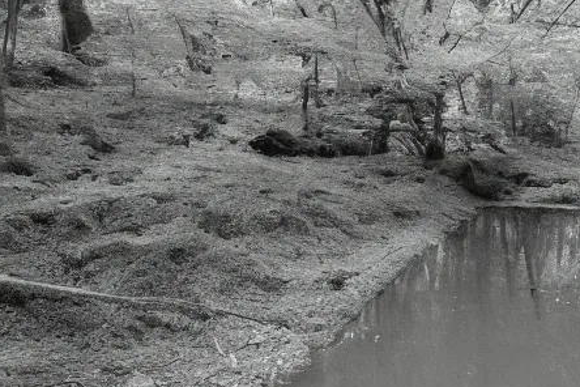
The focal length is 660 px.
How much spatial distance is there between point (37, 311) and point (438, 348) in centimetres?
257

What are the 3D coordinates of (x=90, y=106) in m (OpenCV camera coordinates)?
(-2.63, -1.16, 9.12)

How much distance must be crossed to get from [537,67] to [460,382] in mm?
6221

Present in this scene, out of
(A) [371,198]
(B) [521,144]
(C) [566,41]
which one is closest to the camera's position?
(A) [371,198]

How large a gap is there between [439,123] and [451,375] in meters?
5.67

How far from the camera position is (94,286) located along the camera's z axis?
4590 millimetres

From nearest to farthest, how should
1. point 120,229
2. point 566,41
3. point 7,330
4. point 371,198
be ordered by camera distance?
point 7,330 < point 120,229 < point 371,198 < point 566,41

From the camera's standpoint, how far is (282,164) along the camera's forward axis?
27.4 feet

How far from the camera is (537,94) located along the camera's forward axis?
1012 cm

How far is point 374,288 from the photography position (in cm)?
545

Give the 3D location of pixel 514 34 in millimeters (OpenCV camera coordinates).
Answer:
(2865, -2036, 8177)

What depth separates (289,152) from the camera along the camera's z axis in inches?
357

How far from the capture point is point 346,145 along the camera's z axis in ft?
31.8

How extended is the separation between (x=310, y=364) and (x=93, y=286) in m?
1.56

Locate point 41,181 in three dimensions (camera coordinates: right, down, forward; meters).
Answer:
(-2.20, -0.11, 6.17)

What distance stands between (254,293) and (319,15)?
17.0 ft

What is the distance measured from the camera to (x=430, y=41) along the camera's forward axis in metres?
8.17

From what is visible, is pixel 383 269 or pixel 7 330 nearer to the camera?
pixel 7 330

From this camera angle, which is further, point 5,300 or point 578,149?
point 578,149

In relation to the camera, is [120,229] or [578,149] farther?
[578,149]

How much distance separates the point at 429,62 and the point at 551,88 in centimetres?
314

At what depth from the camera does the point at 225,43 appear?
32.1ft

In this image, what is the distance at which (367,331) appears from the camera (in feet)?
15.5
